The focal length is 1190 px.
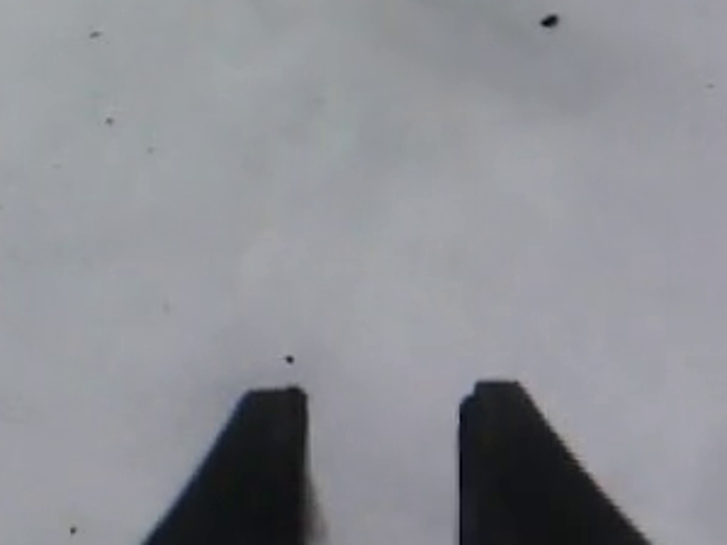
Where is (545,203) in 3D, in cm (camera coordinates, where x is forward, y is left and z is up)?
(31.8, -4.9, 1.9)

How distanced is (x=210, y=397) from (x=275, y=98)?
0.278ft

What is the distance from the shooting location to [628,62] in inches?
12.65

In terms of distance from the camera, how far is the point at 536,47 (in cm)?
32.6

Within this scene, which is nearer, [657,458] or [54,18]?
[657,458]

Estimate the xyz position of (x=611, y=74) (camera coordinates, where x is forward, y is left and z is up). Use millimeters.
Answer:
(321, -68, 54)

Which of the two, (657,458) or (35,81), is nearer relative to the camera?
(657,458)

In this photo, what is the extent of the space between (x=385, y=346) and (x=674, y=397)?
2.93 inches

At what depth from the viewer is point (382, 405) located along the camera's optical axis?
1.040 ft

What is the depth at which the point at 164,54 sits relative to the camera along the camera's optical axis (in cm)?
34.5

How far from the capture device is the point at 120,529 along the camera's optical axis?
0.32 meters

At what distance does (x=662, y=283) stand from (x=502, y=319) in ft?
0.14

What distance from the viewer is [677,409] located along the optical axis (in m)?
0.30

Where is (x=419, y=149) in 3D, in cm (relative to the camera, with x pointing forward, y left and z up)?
(32.7, -1.6, 3.4)

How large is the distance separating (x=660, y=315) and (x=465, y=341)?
5.0cm

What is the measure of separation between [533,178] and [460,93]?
0.03 meters

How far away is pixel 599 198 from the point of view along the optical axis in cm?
31.6

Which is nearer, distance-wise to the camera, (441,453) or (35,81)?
(441,453)

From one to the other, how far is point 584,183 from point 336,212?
0.222ft

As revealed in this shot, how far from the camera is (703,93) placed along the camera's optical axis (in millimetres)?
316

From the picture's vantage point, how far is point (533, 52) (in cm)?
32.6
